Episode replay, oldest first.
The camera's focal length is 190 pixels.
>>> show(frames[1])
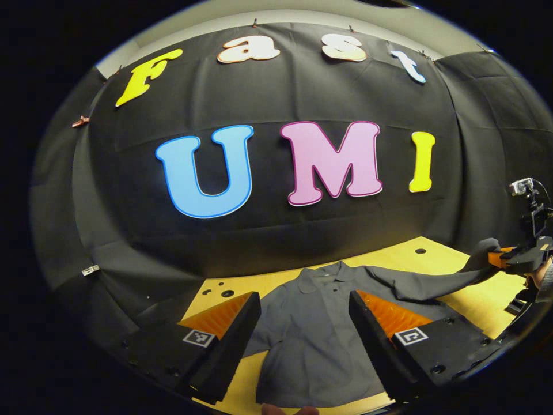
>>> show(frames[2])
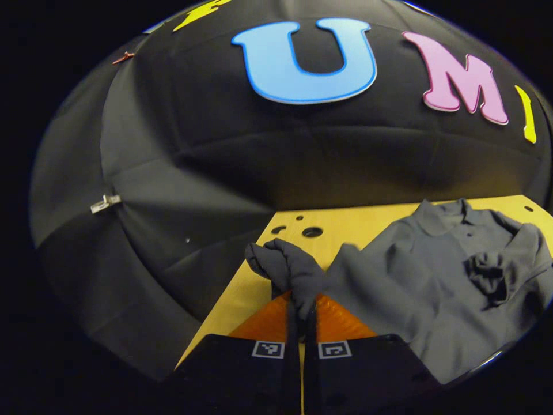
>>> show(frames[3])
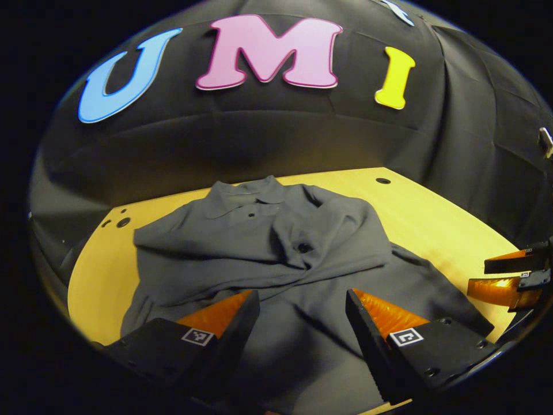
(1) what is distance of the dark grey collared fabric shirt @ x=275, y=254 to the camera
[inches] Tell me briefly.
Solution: Roughly 9.3 in.
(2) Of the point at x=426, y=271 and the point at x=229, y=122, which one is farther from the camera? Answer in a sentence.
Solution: The point at x=229, y=122 is farther.
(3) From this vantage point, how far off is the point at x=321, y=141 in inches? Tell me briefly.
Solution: 20.4 in from the camera.
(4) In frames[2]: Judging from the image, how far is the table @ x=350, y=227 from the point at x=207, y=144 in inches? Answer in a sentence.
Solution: It comes to 17.6 in.
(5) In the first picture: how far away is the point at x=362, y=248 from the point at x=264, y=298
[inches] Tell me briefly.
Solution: Around 18.2 in.
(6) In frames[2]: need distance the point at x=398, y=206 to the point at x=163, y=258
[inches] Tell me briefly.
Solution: About 29.8 in, straight-line.
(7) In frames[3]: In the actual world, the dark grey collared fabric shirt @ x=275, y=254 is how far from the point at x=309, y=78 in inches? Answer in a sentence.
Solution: It comes to 18.4 in.
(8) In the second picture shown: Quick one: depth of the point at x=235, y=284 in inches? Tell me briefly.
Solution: Close to 13.0 in.
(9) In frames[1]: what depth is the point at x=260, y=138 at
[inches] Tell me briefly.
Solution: 21.5 in or so.
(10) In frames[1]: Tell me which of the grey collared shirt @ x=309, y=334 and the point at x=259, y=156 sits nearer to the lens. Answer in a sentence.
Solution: The grey collared shirt @ x=309, y=334 is closest.
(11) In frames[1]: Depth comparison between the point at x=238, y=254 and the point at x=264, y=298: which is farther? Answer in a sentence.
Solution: It would be the point at x=238, y=254.
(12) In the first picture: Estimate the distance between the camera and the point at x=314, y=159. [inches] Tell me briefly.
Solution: Looks like 22.3 in.
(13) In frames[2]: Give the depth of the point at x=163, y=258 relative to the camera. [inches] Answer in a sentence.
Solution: It's about 19.2 in away.
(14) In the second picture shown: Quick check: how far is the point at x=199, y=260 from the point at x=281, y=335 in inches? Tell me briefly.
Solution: Straight line: 22.1 in.
